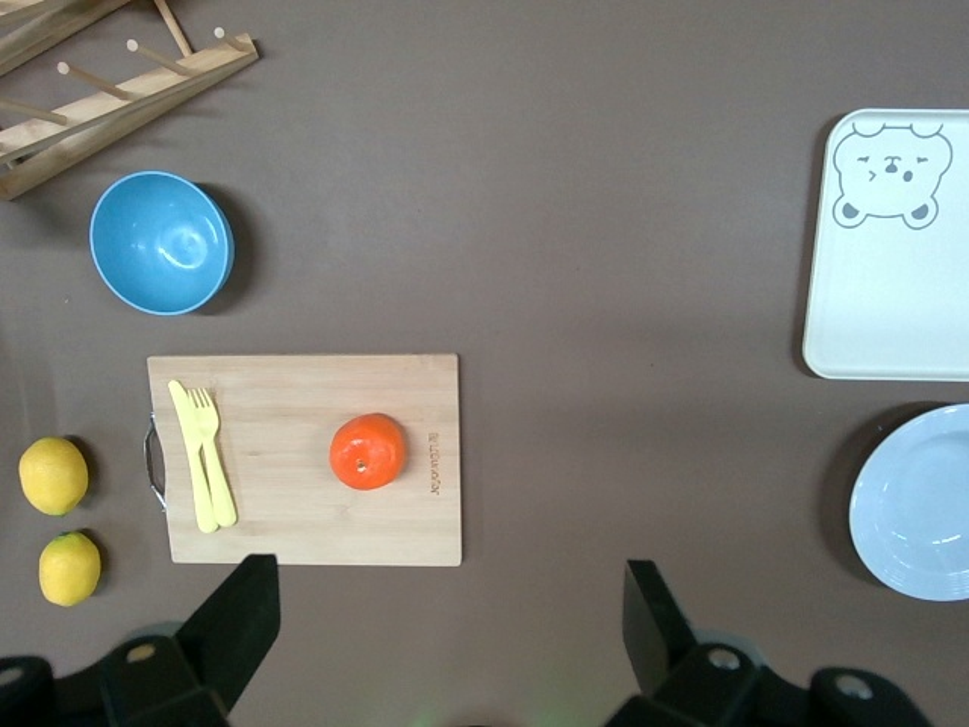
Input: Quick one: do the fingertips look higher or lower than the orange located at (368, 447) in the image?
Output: The fingertips are lower in the image.
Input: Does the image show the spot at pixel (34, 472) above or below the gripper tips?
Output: In the image, the spot at pixel (34, 472) is above the gripper tips.
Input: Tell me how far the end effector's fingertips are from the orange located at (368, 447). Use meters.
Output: The orange located at (368, 447) sits 0.423 m from the gripper's fingertips.
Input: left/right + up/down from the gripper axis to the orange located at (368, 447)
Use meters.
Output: To line the gripper up with the orange located at (368, 447) in its own frame, it should move 0.108 m left and 0.049 m down.
